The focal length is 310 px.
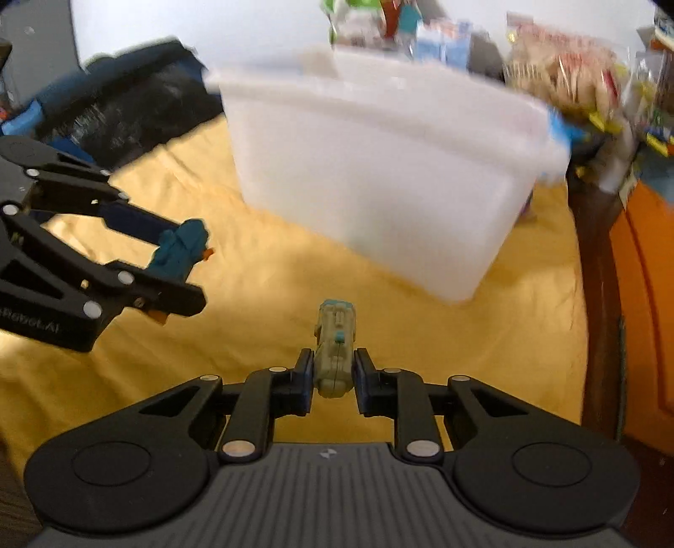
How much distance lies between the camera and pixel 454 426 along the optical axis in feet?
0.261

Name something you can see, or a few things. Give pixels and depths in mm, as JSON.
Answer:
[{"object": "pale green toy", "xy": [336, 346], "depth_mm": 125}]

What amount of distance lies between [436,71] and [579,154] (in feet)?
0.950

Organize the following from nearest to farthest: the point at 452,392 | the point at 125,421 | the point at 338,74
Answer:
the point at 125,421 → the point at 452,392 → the point at 338,74

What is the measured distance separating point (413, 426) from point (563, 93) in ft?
1.545

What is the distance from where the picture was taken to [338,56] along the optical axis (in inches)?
9.67

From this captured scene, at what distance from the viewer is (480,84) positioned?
0.197 metres

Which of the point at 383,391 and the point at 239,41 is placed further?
the point at 239,41

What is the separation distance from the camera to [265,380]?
88 mm

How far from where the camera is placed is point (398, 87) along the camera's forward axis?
0.243 m

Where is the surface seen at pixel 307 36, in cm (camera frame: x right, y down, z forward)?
(-7.8, -62.8, 59.0)

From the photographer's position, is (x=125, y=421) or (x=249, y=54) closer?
(x=125, y=421)

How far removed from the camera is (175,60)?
44.3cm

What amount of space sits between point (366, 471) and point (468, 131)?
14.0 cm

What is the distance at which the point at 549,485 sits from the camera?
0.128 ft

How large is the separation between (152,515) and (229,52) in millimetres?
1008

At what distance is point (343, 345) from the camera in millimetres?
125

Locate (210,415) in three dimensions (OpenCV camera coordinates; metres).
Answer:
(-0.035, 0.035, 0.075)
